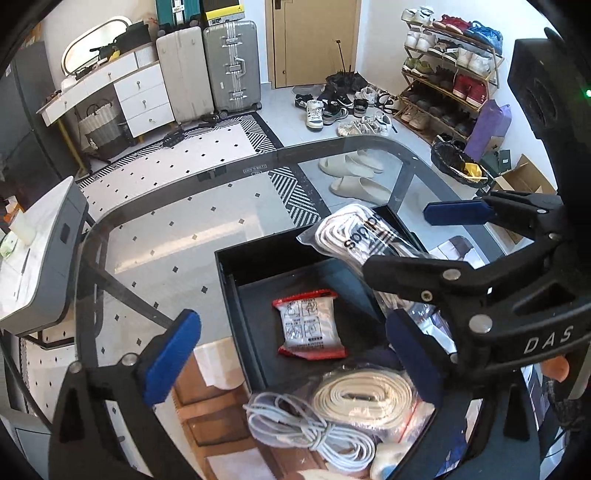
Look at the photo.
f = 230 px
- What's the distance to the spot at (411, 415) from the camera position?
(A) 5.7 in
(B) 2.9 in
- A
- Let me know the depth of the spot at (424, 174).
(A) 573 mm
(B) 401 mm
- B
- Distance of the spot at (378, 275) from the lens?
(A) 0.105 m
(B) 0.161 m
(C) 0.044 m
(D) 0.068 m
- A
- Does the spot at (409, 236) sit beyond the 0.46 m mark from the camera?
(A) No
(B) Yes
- A
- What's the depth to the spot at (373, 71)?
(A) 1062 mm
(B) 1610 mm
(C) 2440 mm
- B
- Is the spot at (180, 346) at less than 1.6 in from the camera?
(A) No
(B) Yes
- A
